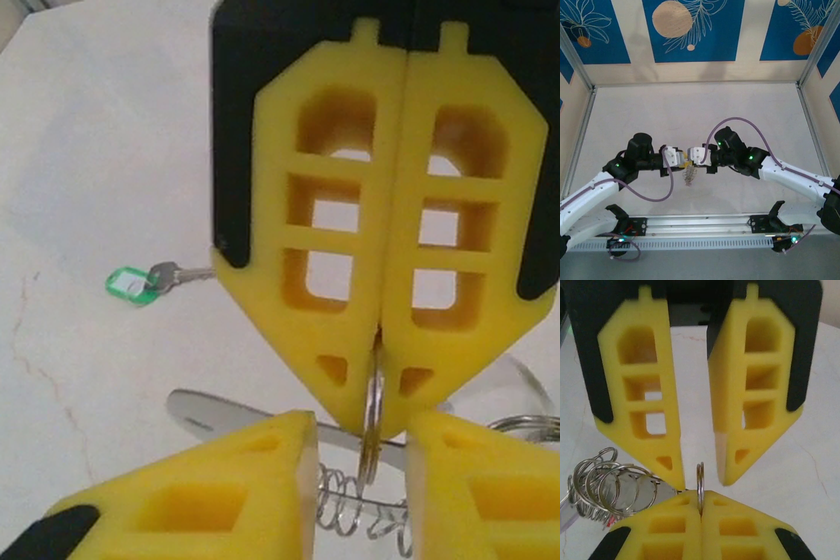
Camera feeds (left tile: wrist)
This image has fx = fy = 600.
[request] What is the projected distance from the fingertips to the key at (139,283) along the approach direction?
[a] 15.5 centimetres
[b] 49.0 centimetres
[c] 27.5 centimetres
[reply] c
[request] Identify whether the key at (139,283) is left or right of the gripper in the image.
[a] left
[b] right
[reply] a
